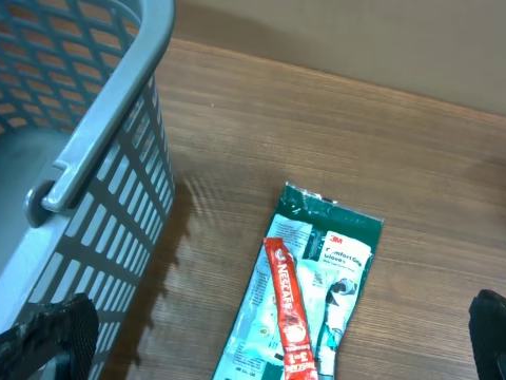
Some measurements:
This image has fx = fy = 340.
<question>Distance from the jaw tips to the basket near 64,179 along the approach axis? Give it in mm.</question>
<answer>65 mm</answer>
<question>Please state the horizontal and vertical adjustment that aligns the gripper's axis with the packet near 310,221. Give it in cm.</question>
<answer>2.3 cm to the right and 15.5 cm down</answer>
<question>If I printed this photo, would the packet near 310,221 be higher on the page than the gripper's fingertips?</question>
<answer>Yes</answer>
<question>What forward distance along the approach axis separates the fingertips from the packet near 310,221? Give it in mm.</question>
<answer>306 mm</answer>
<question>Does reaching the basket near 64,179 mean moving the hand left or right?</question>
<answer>Left</answer>
